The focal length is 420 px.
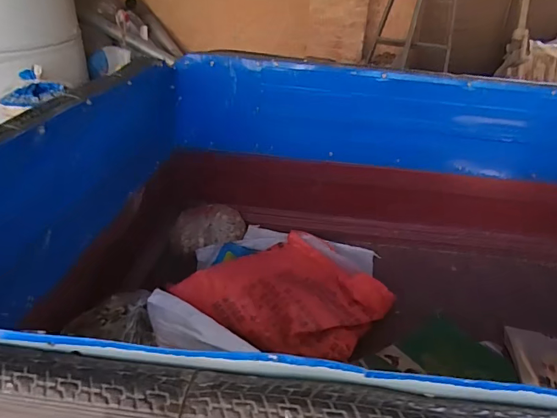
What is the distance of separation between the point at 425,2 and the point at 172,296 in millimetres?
2015

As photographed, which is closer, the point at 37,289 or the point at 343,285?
the point at 37,289

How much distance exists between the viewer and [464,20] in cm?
233.2

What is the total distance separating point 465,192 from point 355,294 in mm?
709

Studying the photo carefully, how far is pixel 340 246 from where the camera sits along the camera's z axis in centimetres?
137.3

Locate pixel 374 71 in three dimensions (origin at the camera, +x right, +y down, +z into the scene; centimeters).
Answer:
(28.6, -40.8, 124.4)

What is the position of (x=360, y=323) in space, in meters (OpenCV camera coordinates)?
(0.220, 0.303, 1.111)

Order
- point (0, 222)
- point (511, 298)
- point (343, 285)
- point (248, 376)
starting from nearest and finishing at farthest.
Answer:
point (248, 376), point (0, 222), point (343, 285), point (511, 298)

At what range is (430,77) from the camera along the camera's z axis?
1.206 meters

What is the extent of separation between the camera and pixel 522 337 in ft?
3.655

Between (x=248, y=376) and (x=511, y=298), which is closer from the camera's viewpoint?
(x=248, y=376)

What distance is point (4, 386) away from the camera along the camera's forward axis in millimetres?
309

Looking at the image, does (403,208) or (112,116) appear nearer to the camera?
(112,116)

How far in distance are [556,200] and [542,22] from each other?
1.163 metres

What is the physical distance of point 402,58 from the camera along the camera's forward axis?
2.231 m

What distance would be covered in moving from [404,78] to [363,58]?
4.650 ft

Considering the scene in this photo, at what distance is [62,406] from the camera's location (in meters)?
0.307

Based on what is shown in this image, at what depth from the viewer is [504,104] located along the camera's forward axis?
3.977ft

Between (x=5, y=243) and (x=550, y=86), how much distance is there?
1.362 metres

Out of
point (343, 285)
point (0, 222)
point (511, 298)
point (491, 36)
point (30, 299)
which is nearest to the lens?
point (0, 222)

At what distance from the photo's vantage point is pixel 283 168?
5.491 feet

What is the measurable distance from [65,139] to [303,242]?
724mm

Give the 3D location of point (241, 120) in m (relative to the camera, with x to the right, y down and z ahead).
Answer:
(-0.118, -0.282, 1.368)
